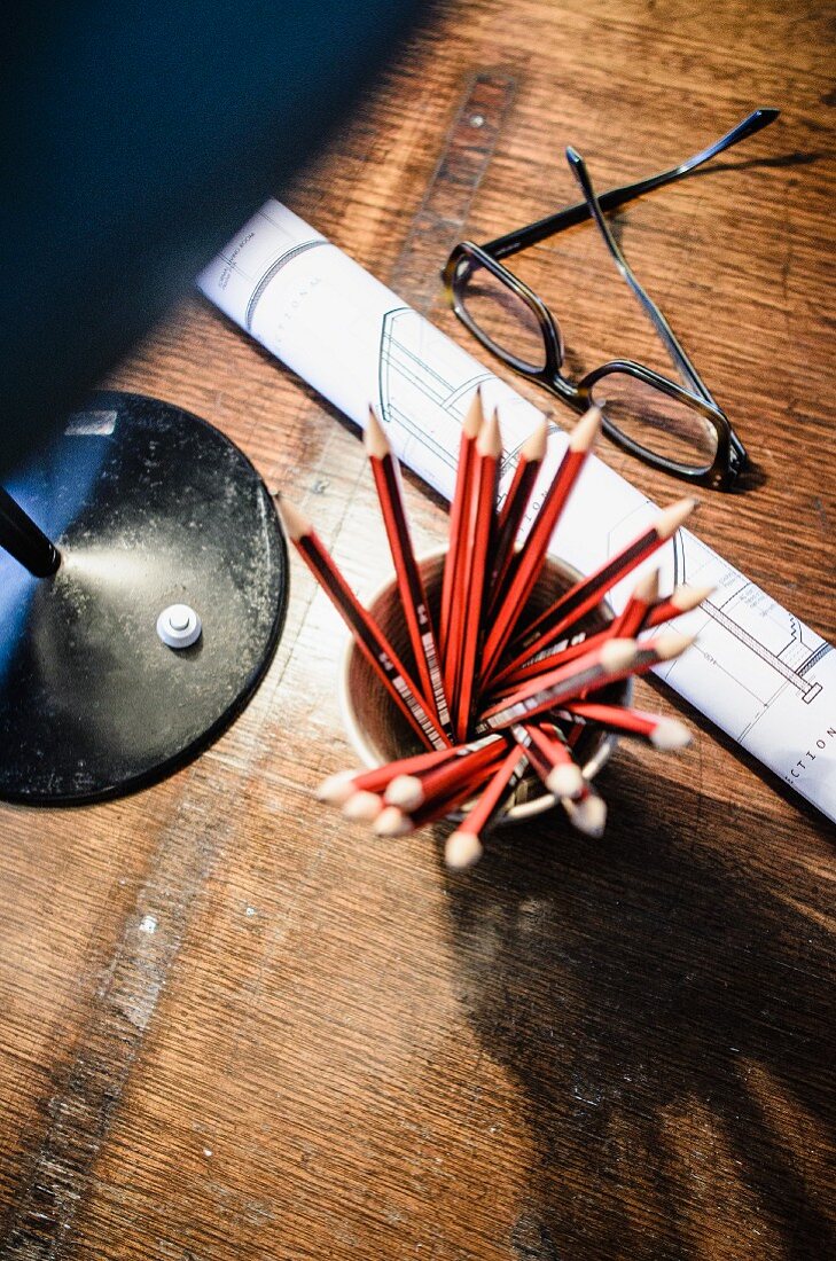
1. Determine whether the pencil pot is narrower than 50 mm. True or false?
false
